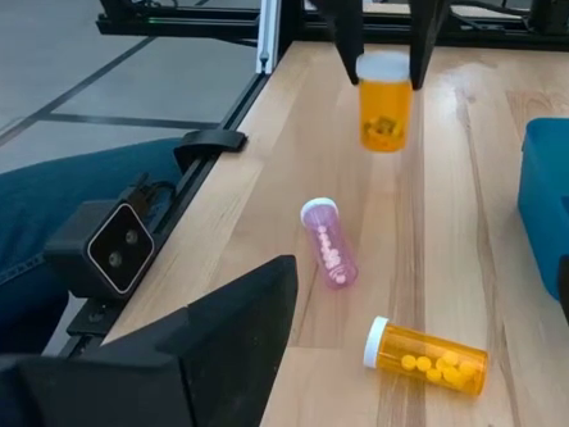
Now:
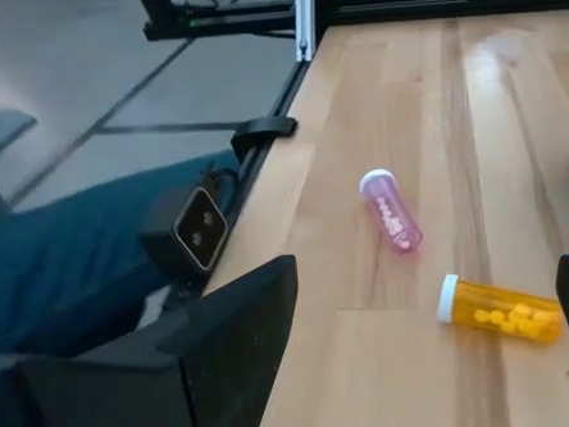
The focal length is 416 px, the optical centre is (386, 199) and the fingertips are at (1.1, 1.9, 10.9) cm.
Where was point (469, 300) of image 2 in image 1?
[398, 345]
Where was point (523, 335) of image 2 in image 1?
[448, 385]
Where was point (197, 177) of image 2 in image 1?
[126, 191]
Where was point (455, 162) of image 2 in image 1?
[402, 196]
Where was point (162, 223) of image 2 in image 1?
[74, 241]
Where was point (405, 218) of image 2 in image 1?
[343, 251]
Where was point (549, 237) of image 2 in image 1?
[485, 284]
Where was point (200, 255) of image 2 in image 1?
[117, 278]
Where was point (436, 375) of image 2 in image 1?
[355, 424]
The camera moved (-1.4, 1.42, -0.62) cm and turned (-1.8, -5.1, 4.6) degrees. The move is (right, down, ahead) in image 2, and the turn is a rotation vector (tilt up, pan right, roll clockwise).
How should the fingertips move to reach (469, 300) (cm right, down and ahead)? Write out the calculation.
Match in image 1: (398, 345)
Lens distortion: small
With the camera's turn undone = (398, 345) rotated by (1.8, 5.1, -4.6) degrees = (446, 329)
Shift in y = 329 − 300 = 29 px
Pixels from centre = 329 − 199 = 130 px
Depth = (focal length × move down − pixels from centre × move ahead) ÷ shift = (416 × 1.42 − 130 × (-0.62)) ÷ 29 = (590.72 − (-80.6)) ÷ 29 = 671.32 ÷ 29 = 23.1 cm
Right of the camera = (x − centre x) × depth ÷ focal length = (469 − 386) × 23.1 ÷ 416 = 4.6 cm
Down from the camera = (y − centre y) × depth ÷ focal length = (300 − 199) × 23.1 ÷ 416 = 5.6 cm
Offset = (right, down, depth) − fingertips = (4.6, 5.6, 23.1) − (1.1, 1.9, 10.9) = (3.5, 3.7, 12.2) cm
If I closed now, would that point be between the fingertips? no
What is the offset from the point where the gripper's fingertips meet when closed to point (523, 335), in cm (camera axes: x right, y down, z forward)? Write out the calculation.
Match in image 1: (448, 385)
Lens distortion: small
With the camera's turn undone = (448, 385) rotated by (1.8, 5.1, -4.6) degrees = (500, 366)
Shift in y = 366 − 335 = 31 px
Pixels from centre = 366 − 199 = 167 px
Depth = (focal length × move down − pixels from centre × move ahead) ÷ shift = (416 × 1.42 − 167 × (-0.62)) ÷ 31 = (590.72 − (-103.54)) ÷ 31 = 694.26 ÷ 31 = 22.4 cm
Right of the camera = (x − centre x) × depth ÷ focal length = (523 − 386) × 22.4 ÷ 416 = 7.4 cm
Down from the camera = (y − centre y) × depth ÷ focal length = (335 − 199) × 22.4 ÷ 416 = 7.3 cm
Offset = (right, down, depth) − fingertips = (7.4, 7.3, 22.4) − (1.1, 1.9, 10.9) = (6.3, 5.4, 11.5) cm
If I closed now, would that point be between the fingertips? no
